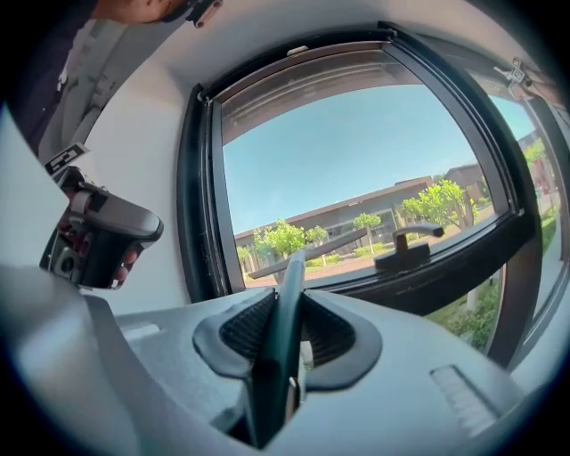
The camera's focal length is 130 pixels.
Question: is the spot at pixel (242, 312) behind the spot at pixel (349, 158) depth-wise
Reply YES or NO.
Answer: NO

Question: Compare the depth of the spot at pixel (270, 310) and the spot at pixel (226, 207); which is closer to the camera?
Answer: spot at pixel (270, 310)

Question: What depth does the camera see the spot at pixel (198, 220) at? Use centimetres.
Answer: 29.1

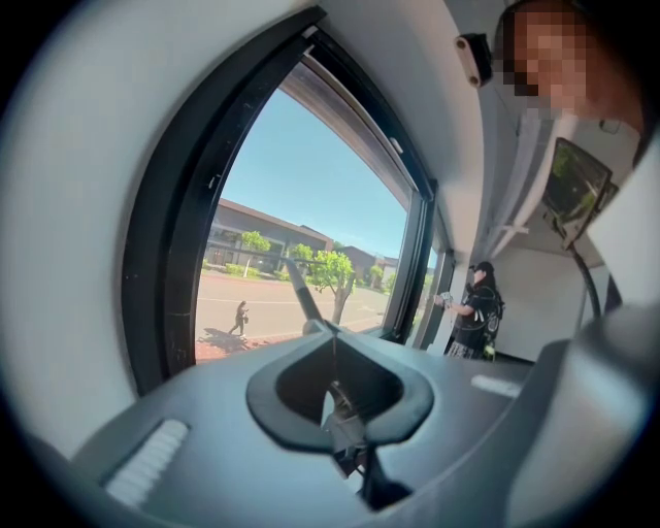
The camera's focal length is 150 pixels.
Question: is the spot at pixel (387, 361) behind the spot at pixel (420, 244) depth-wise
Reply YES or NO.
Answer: NO

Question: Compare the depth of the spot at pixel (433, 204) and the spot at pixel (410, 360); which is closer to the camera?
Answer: spot at pixel (410, 360)

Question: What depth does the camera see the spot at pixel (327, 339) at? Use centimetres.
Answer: 9.4

